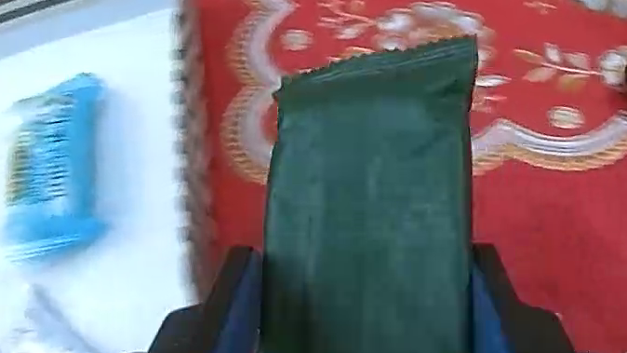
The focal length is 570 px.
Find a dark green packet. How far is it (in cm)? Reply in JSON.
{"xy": [364, 339], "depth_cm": 10.8}
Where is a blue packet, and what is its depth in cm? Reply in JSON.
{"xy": [53, 149], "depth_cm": 19.1}
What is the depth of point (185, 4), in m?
0.22
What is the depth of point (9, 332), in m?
0.17
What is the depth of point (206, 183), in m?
0.20
